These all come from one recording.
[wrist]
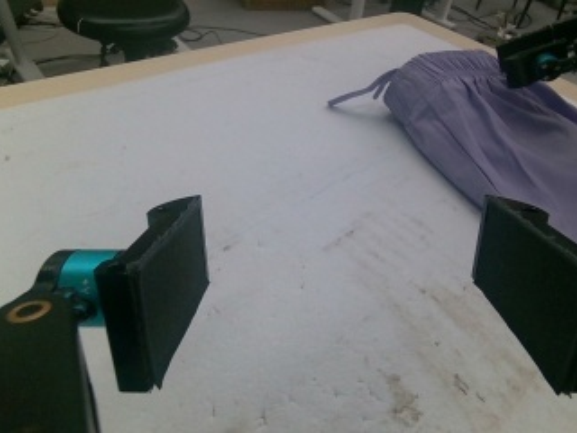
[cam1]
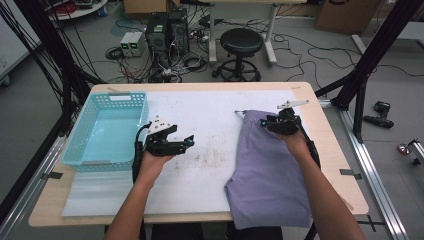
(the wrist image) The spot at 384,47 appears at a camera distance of 46.8 centimetres.
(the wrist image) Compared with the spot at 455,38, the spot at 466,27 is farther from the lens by 199.2 centimetres.
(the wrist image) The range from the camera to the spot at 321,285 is 21.2 centimetres.
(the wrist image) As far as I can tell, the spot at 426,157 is 30.3 centimetres from the camera.
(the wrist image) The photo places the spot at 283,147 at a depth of 30.0 centimetres.
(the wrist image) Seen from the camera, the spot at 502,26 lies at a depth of 258.5 centimetres.
